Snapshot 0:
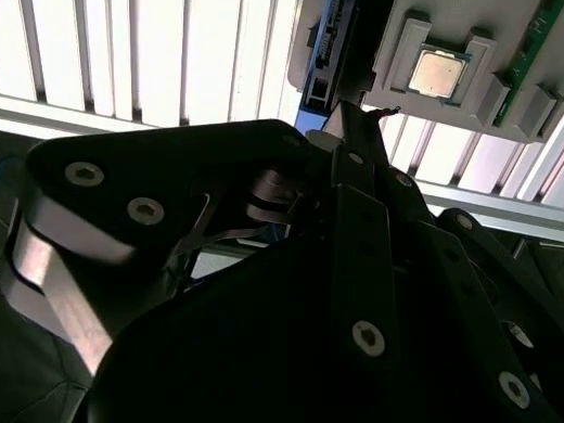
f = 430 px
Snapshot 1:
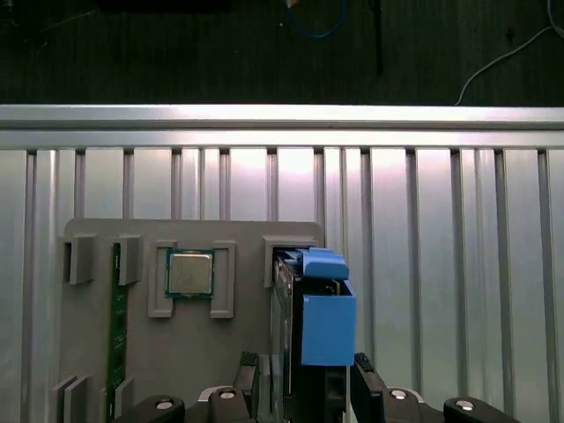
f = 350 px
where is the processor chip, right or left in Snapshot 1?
Left

